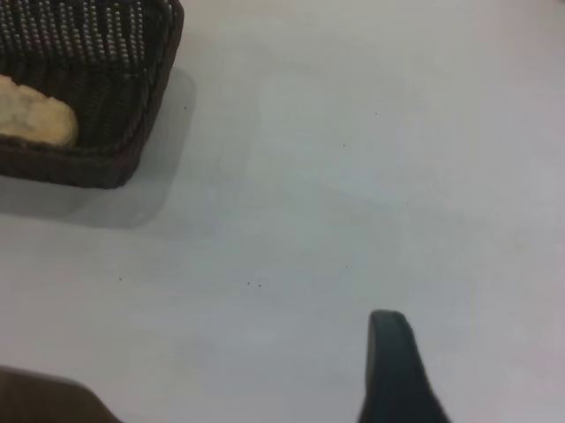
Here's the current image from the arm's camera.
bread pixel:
(36, 119)
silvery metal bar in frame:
0
